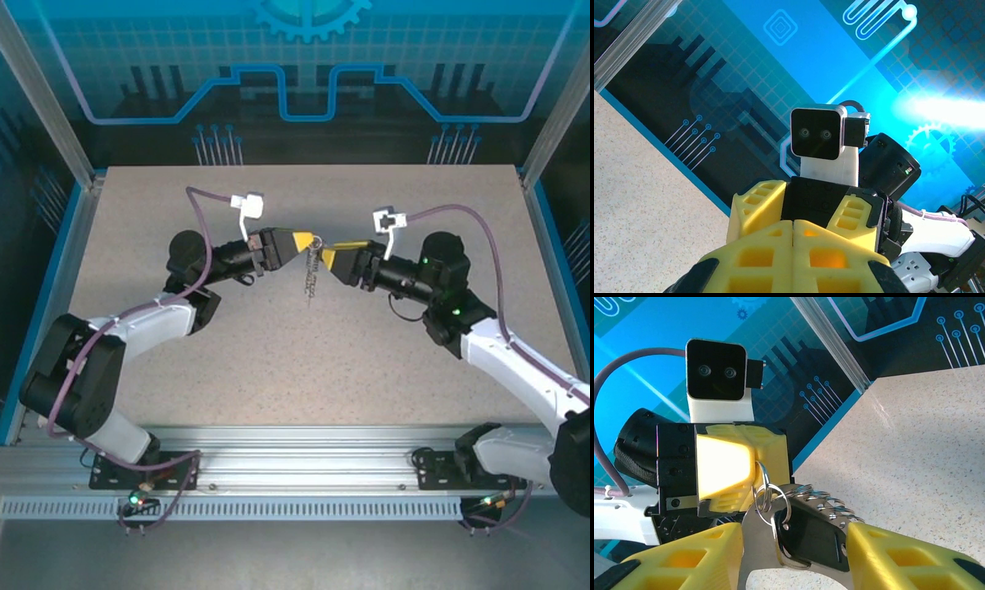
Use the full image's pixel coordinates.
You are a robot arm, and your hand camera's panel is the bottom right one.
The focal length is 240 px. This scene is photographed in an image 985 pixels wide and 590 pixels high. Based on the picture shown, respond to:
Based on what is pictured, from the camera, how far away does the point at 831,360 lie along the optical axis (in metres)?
0.819

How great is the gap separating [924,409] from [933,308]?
21.2 cm

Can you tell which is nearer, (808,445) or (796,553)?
(796,553)

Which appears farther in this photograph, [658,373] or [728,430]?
[658,373]

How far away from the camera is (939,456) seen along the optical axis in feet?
1.398

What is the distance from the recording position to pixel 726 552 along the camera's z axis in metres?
0.074

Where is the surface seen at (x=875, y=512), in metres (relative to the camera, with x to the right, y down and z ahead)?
(0.156, 0.123, 0.437)

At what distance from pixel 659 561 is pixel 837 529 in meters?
0.070

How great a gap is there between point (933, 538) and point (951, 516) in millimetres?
42

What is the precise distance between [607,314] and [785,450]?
2.275 ft

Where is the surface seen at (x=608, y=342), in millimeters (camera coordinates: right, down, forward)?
(-445, -253, 579)

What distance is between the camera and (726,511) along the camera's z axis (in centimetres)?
14.4

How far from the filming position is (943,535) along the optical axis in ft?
1.094

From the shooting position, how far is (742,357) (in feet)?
0.584

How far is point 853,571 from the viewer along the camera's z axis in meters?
0.086

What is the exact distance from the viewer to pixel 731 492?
11.8cm

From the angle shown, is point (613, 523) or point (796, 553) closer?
point (796, 553)
